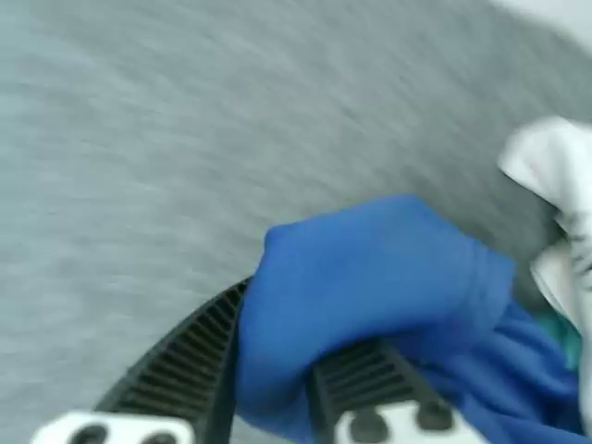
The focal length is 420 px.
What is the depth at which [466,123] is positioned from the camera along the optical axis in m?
0.271

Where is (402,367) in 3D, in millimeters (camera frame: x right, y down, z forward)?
(23, 31, 90)

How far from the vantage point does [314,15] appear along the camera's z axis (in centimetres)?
28.0

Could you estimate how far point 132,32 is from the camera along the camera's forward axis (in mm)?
274

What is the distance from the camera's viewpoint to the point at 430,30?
0.924 feet

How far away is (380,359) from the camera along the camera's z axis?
0.312 ft

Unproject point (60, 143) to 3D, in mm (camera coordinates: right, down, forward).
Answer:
(-143, -48, 257)

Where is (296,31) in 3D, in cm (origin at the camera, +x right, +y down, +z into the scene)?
(0.2, -12.6, 27.7)

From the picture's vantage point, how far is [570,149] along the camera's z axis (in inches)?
10.08

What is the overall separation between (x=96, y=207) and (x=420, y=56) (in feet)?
0.745

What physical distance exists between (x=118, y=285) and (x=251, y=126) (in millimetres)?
124

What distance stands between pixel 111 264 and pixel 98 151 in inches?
2.78

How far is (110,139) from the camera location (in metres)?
0.259

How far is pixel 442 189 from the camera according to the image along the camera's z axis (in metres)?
0.262

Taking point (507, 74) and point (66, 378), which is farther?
point (507, 74)

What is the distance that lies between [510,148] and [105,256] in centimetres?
25.9

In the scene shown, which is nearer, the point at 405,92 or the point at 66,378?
the point at 66,378

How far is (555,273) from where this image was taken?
0.836 feet

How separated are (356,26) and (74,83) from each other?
0.186 metres

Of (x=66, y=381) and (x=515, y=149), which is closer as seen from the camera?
(x=66, y=381)

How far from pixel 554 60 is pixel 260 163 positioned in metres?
0.211
